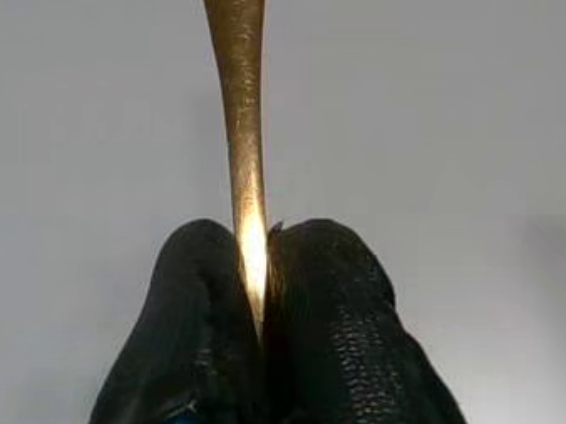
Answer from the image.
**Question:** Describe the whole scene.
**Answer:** Two dark, rounded gripper fingers come up from the bottom of the view and pinch a slim gold-coloured metal piece between them. The piece widens towards the top, where it runs out of view, and has a bright shine near the fingertips. Behind everything is a plain, smooth grey surface.

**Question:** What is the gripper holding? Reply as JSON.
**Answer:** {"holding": "a slim gold-coloured metal object, possibly a utensil handle"}

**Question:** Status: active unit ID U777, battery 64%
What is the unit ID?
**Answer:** The unit ID is U777.

**Question:** Is the distance from the camera to the spot at pixel (236, 136) smaller than the distance from the camera to the spot at pixel (396, 403)? Answer yes or no.
**Answer:** No

**Question:** What's the z-distance of the spot at pixel (561, 336) from the camera? [mm]
**Answer:** Roughly 223 mm

**Question:** Estimate the camera's range to the gold utensil handle at (233, 37). [mm]
**Answer:** Roughly 112 mm

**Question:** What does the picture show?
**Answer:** It shows a pair of black gripper fingers holding a narrow, shiny gold-coloured metal object against a plain grey background.

**Question:** What's the z-distance of the spot at pixel (51, 258) from the camera? [mm]
**Answer:** Roughly 254 mm

